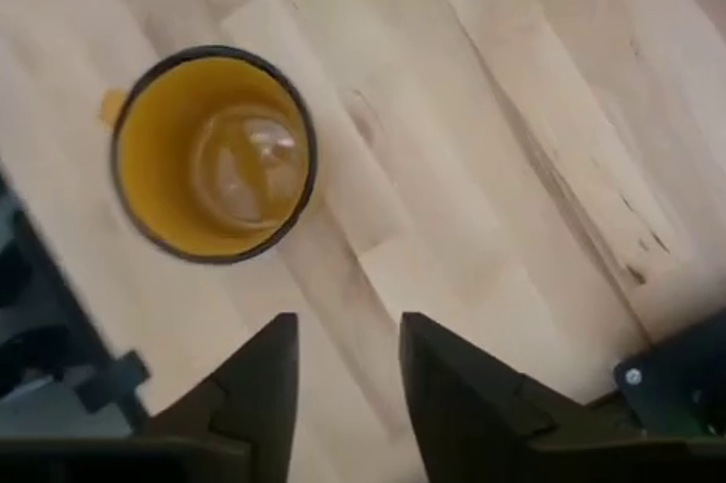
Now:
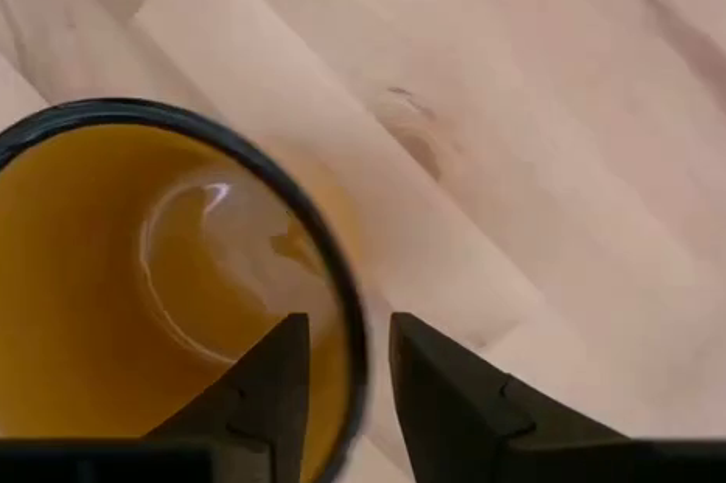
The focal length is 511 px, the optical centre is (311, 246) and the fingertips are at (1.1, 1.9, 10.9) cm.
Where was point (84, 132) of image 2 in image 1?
[218, 61]
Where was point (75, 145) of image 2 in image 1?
[207, 70]
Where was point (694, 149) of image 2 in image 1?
[500, 156]
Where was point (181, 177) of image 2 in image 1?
[230, 107]
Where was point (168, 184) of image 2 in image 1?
[226, 111]
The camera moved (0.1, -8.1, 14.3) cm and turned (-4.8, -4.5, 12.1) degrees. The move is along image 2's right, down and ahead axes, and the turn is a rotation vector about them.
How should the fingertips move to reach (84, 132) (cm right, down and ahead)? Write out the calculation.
Match in image 1: (218, 61)
Lens distortion: small
Without the rotation = (218, 61) rotated by (4.8, 4.5, -12.1) degrees = (215, 35)
Shift in x = 215 − 84 = 131 px
Pixels from centre = 215 − 311 = -96 px
Depth = (focal length × move right − pixels from centre × move ahead) ÷ shift = (511 × 0.1 − (-96) × 14.3) ÷ 131 = (51.1 − (-1372.8)) ÷ 131 = 1423.9 ÷ 131 = 10.9 cm
Right of the camera = (x − centre x) × depth ÷ focal length = (84 − 311) × 10.9 ÷ 511 = -4.8 cm
Down from the camera = (y − centre y) × depth ÷ focal length = (132 − 246) × 10.9 ÷ 511 = -2.4 cm
Offset = (right, down, depth) − fingertips = (-4.8, -2.4, 10.9) − (1.1, 1.9, 10.9) = (-5.9, -4.3, 0.0) cm
Between the fingers? no
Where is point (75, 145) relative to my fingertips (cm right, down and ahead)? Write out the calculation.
Match in image 1: (207, 70)
Lens distortion: small
Without the rotation = (207, 70) rotated by (4.8, 4.5, -12.1) degrees = (206, 46)
Shift in x = 206 − 75 = 131 px
Pixels from centre = 206 − 311 = -105 px
Depth = (focal length × move right − pixels from centre × move ahead) ÷ shift = (511 × 0.1 − (-105) × 14.3) ÷ 131 = (51.1 − (-1501.5)) ÷ 131 = 1552.6 ÷ 131 = 11.9 cm
Right of the camera = (x − centre x) × depth ÷ focal length = (75 − 311) × 11.9 ÷ 511 = -5.5 cm
Down from the camera = (y − centre y) × depth ÷ focal length = (145 − 246) × 11.9 ÷ 511 = -2.4 cm
Offset = (right, down, depth) − fingertips = (-5.5, -2.4, 11.9) − (1.1, 1.9, 10.9) = (-6.6, -4.3, 1.0) cm
Between the fingers? no
